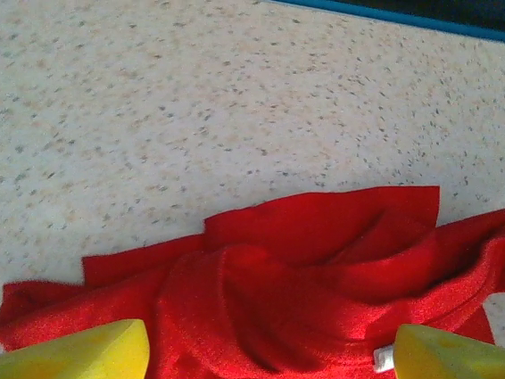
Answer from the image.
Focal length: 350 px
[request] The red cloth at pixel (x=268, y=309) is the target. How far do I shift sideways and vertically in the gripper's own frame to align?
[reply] Left by 0.1 centimeters; down by 3.6 centimeters
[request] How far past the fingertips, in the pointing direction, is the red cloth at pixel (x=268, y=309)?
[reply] 5.1 centimeters
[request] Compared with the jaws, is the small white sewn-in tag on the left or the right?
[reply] Right
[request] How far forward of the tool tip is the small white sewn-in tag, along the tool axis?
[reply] 3.6 centimeters
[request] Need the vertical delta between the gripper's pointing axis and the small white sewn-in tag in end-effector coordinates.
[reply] Down by 4.6 centimeters
